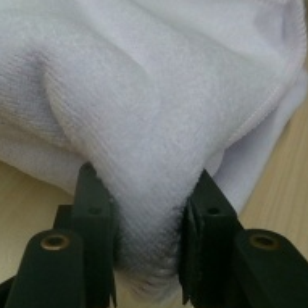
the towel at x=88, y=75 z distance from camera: 0.090 m
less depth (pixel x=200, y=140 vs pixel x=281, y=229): pixel x=200, y=140
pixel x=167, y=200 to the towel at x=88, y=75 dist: 0.038 m
